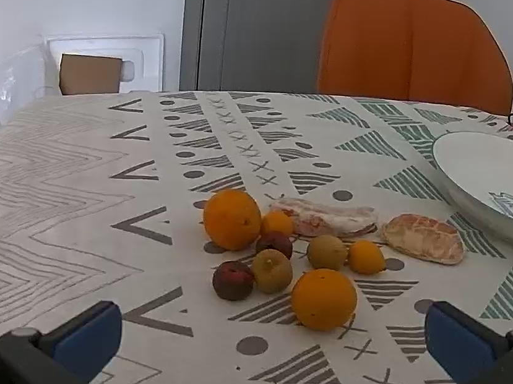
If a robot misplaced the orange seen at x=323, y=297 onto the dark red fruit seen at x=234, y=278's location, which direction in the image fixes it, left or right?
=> right
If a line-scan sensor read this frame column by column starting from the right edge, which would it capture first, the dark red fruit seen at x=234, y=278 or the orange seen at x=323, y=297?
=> the orange
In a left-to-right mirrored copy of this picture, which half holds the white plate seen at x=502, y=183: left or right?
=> left
